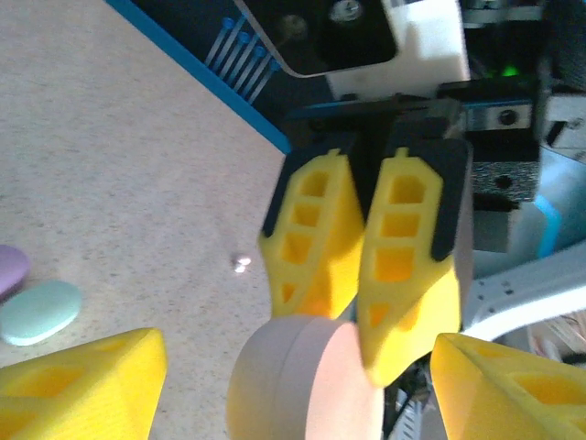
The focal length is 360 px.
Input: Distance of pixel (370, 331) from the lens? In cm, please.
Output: 9.2
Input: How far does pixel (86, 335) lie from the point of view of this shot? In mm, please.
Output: 322
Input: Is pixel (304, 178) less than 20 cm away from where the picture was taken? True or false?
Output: true
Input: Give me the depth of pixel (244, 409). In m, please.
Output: 0.077
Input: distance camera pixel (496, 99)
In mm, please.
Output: 119
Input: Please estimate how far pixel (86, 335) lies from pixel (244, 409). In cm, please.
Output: 31.0
